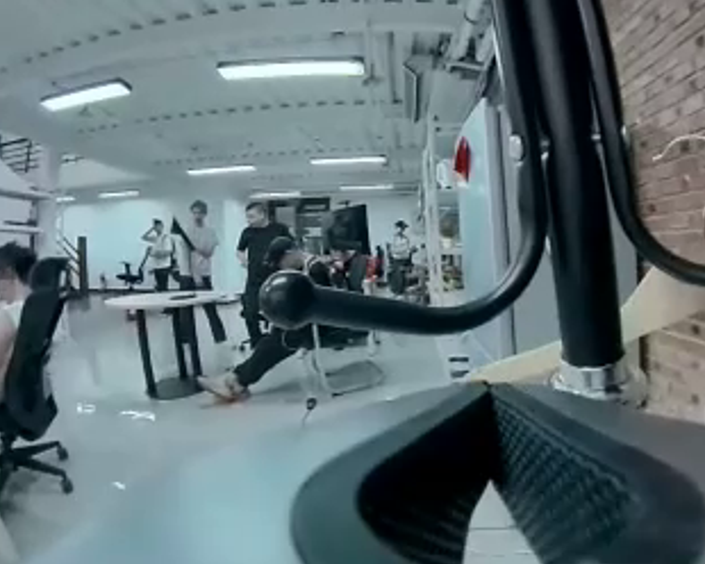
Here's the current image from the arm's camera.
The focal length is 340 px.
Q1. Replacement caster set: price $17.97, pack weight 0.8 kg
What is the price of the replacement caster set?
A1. $17.97

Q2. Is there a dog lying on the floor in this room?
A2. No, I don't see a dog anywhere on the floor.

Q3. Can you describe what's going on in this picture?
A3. It's a wide-angle view of a bright indoor workspace with several people standing and sitting around, a round table, office chairs, a brick wall on the right, and black equipment close to the camera.

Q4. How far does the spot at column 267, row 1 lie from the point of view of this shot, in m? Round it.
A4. 2.2

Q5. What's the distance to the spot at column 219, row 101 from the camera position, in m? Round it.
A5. 3.8

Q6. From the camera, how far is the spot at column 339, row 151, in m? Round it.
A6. 3.9

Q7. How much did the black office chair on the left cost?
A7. I can't tell the chair's price from the photo.

